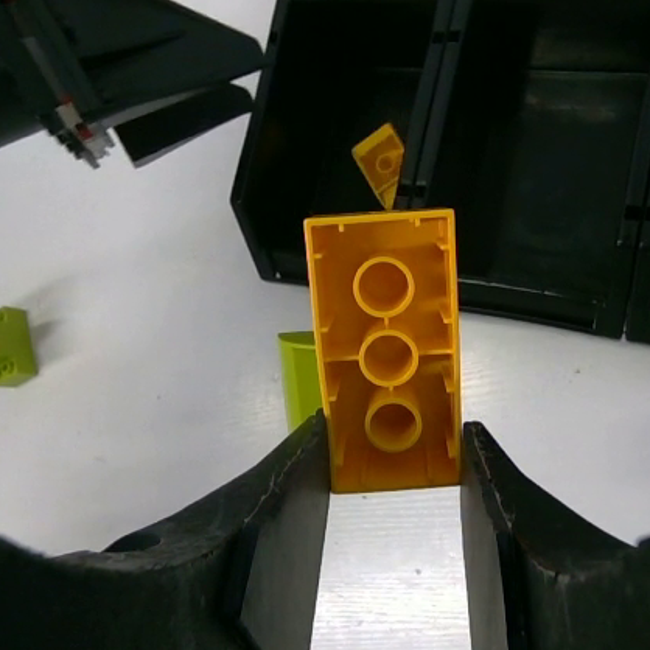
Operator: If your eyes travel up the frame, which of the long orange-yellow lego brick at column 380, row 338 or the small orange-yellow brick at column 378, row 162 is the final one they meet?
Robot: The small orange-yellow brick
Operator: Would a stick that only spans the distance from the camera to the loose lime green brick at column 297, row 373 be long enough to touch the small orange-yellow brick at column 378, row 162 from the camera?
Robot: No
